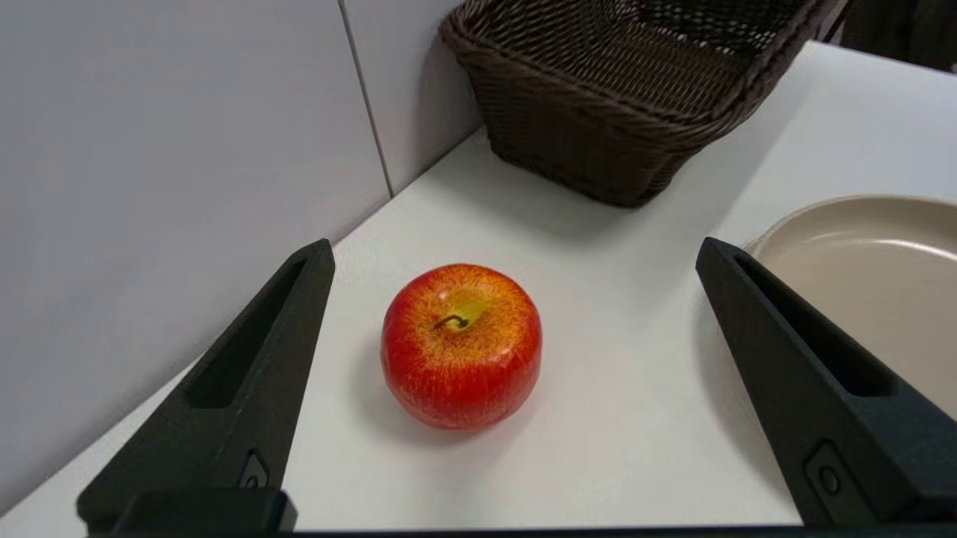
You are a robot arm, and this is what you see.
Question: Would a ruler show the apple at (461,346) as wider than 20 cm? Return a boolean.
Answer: false

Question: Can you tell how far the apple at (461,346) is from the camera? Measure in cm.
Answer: 22.1

